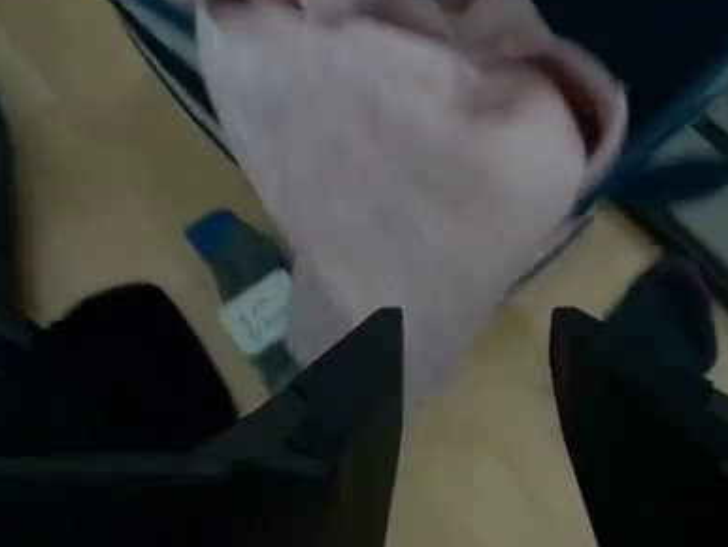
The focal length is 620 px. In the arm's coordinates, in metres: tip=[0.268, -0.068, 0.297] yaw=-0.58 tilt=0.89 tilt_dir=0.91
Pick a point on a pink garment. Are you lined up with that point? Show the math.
Pink garment: at (423, 121)
Spot straight below the gripper: (391, 506)
Gap right in the picture: about -0.005 m, after correcting for the viewing angle (in raw pixels, the point is right of the landing spot)
Gap up in the picture: about 0.089 m
Picture right, in the arm's axes = (cos(yaw), sin(yaw)) = (cos(-0.58), sin(-0.58)) = (0.836, -0.548)
Picture up, in the arm's axes = (-sin(yaw), cos(yaw)) = (0.548, 0.836)
Move = gap right * picture right + gap up * picture up = -0.005 * (0.836, -0.548) + 0.089 * (0.548, 0.836) = (0.045, 0.077) m
Goal = tip + move = (0.268, -0.068) + (0.045, 0.077) = (0.313, 0.009) m
Length of the move = sqrt(0.045^2 + 0.077^2) = 0.089 m
Lined up (within 0.02 m)? 0.089 >= 0.02, so no
